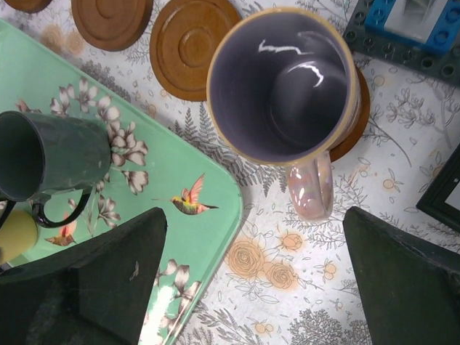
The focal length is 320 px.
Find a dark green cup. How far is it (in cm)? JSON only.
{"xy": [46, 149], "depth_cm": 29.5}
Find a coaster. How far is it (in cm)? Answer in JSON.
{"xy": [111, 18], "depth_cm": 35.2}
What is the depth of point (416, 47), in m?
0.241
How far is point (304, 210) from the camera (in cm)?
19.8
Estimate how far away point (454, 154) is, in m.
0.239
